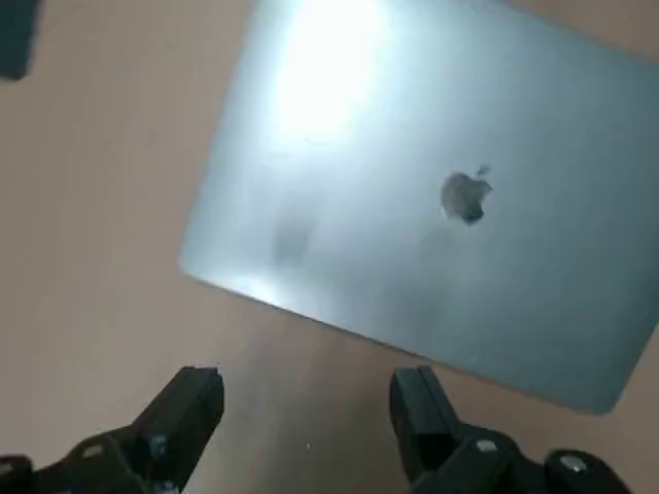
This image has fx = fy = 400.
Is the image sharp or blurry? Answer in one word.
Blurry
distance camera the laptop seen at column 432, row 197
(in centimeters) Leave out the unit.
24.7
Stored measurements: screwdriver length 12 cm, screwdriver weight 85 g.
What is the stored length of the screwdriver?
12 cm
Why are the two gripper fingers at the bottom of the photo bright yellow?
The gripper fingers are black, not bright yellow.
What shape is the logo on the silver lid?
It is shaped like an apple with a bite taken out and a leaf on top.
